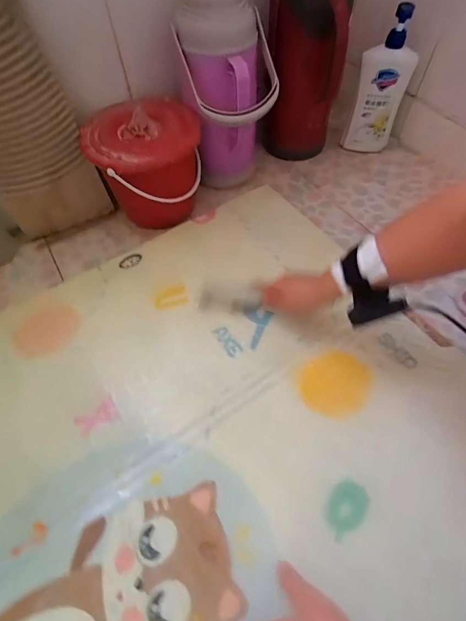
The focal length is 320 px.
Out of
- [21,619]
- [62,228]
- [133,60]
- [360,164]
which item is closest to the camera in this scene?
[21,619]

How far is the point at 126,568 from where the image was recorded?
394 mm

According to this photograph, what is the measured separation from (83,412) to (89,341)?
121 millimetres

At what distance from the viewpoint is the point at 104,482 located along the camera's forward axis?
0.443 metres

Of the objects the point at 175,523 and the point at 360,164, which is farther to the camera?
the point at 360,164

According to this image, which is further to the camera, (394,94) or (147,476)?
(394,94)

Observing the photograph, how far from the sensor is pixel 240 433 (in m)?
0.473

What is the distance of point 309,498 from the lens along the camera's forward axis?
0.430m

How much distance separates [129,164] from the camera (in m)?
0.558

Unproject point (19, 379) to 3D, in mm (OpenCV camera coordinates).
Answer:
(-353, 114, 529)

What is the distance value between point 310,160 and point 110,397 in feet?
2.570

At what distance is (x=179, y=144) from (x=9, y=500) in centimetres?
61.2

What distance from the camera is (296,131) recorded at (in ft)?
2.544

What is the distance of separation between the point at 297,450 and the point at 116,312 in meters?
0.380

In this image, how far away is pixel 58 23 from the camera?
0.609m

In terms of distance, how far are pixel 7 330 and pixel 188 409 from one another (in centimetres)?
36.6

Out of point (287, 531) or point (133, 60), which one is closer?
point (287, 531)

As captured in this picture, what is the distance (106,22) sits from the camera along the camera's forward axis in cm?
58.6

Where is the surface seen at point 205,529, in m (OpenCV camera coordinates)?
(-0.036, 0.282, 0.411)

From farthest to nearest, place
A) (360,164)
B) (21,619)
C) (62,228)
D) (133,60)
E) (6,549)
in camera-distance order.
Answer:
(360,164) > (62,228) > (133,60) > (6,549) > (21,619)

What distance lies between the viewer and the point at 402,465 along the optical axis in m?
0.448

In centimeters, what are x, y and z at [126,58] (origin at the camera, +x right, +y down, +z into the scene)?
(-20.7, -48.8, 62.2)

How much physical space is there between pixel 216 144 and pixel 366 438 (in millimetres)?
613
